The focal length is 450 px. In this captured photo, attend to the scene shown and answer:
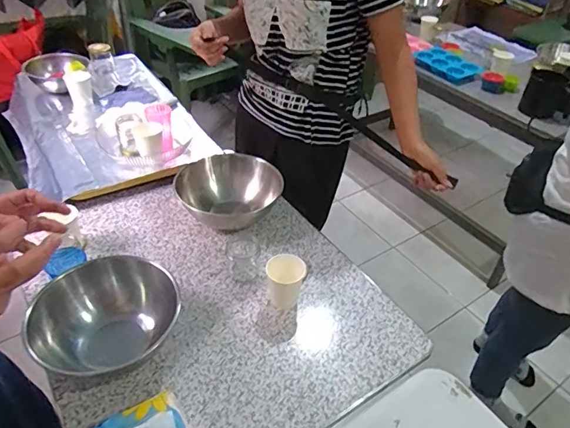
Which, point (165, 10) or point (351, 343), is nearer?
point (351, 343)

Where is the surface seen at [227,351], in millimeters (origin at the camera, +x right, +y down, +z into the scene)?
(-99, 239, 776)

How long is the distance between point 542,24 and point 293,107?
1.90m

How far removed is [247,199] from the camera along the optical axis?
41.76 inches

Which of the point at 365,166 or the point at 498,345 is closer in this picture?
the point at 498,345

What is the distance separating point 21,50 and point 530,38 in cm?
236.7

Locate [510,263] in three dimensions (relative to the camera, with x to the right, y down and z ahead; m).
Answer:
(0.547, 0.120, 1.061)

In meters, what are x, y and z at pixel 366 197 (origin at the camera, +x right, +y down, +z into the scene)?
(0.395, -0.081, 2.133)

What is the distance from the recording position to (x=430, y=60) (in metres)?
1.66

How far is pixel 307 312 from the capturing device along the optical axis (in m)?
0.84

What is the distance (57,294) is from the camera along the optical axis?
0.74 m

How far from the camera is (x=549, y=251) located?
3.159 ft

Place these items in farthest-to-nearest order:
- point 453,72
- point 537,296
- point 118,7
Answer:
point 118,7, point 453,72, point 537,296

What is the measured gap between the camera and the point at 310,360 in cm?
77.0

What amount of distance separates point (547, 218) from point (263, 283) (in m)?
0.62

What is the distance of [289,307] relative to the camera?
0.85 meters

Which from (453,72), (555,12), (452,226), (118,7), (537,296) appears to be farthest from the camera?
(555,12)

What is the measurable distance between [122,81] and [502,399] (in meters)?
1.59

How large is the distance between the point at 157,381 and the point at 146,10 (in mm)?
2145

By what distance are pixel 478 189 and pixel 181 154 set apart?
1714mm

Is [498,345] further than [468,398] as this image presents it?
Yes

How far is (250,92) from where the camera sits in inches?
44.67

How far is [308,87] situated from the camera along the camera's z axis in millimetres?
1026
